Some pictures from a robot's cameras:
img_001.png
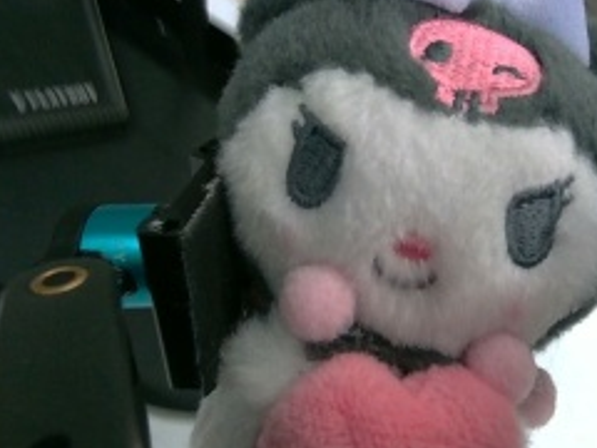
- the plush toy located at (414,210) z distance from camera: 0.07 m.
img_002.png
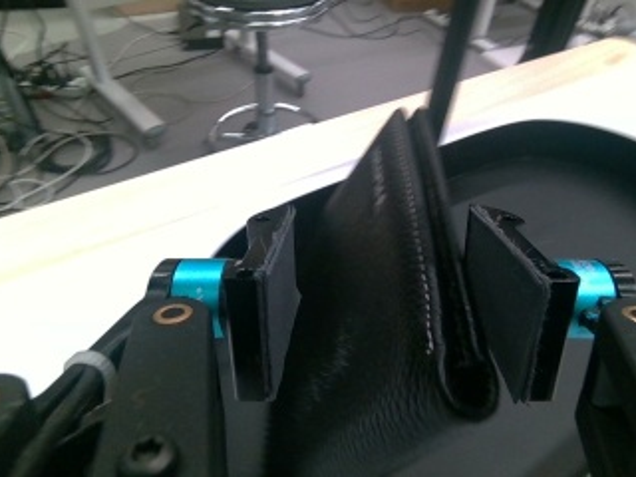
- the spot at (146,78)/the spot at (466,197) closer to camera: The spot at (466,197).
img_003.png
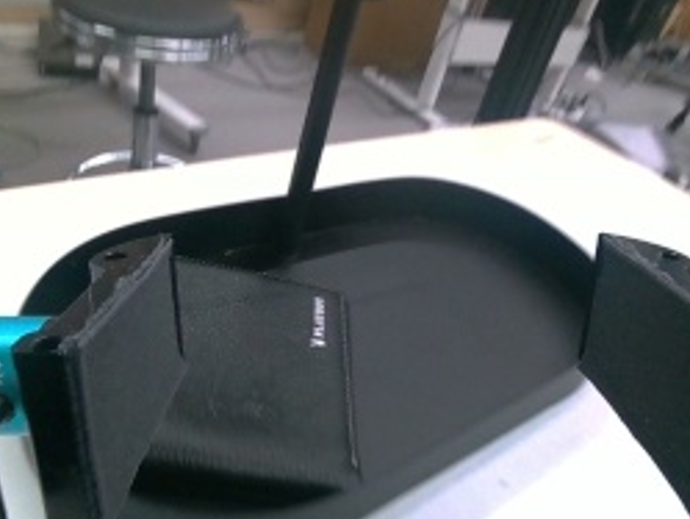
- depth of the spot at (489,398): 0.27 m.
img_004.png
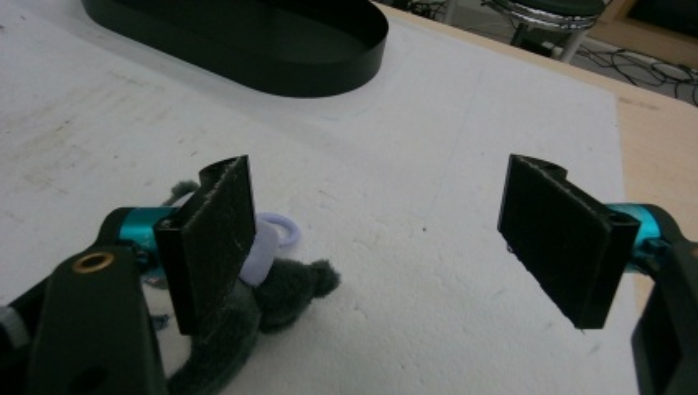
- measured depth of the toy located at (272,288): 0.14 m.
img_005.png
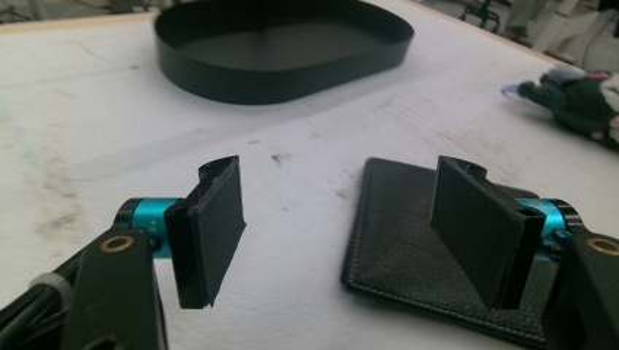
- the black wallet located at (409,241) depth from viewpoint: 0.17 m.
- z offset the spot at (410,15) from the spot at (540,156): 0.25 m.
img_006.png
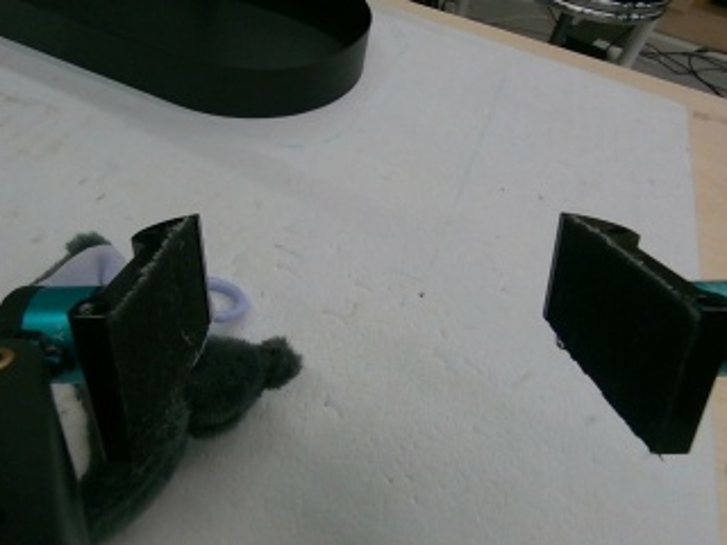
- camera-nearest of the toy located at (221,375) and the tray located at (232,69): The toy.
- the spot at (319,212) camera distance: 0.23 m.
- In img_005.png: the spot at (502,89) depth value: 0.36 m.
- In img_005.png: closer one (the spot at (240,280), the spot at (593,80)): The spot at (240,280).
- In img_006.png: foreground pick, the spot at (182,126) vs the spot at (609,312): The spot at (609,312).
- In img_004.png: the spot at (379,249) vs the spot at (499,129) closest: The spot at (379,249).
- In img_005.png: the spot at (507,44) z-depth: 0.50 m.
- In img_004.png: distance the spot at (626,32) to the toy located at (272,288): 2.66 m.
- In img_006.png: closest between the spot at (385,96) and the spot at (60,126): The spot at (60,126).
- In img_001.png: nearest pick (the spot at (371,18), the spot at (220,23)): The spot at (371,18).
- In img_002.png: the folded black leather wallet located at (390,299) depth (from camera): 0.11 m.
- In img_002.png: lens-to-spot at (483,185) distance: 0.26 m.
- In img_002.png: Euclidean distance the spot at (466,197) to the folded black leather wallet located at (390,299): 0.17 m.
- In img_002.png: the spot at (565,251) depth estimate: 0.23 m.
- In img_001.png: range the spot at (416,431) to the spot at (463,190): 0.03 m.
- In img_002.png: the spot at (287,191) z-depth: 0.28 m.
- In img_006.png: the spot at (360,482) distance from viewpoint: 0.16 m.
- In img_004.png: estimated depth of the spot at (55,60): 0.27 m.
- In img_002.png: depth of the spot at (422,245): 0.10 m.
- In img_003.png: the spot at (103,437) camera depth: 0.08 m.
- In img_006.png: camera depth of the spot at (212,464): 0.15 m.
